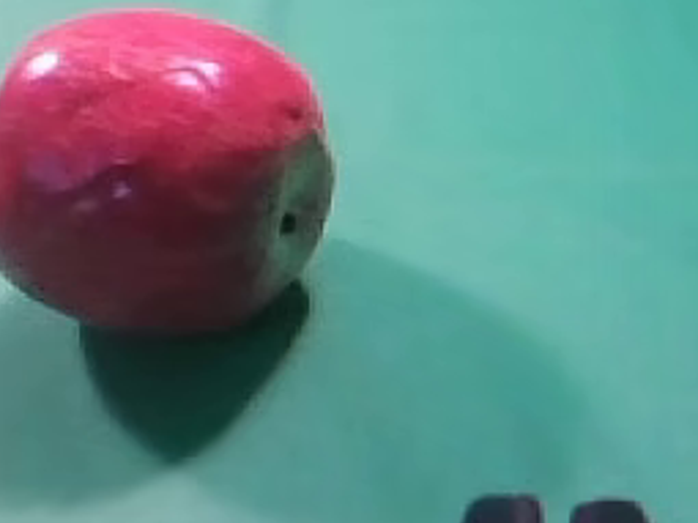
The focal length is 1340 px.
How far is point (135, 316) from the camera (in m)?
0.31
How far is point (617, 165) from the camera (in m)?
0.41
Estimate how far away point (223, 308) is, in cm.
31.2
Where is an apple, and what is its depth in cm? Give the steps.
Pixel: (154, 168)
Opposite edges: (146, 329), (164, 12)
Size in the image = √((164 − 146)² + (329 − 12)²) = 318 px
Real size ≈ 7.3 cm
Depth = focal length × real size ÷ size in the image = 1340 × 7.3 ÷ 318 = 30.8 cm
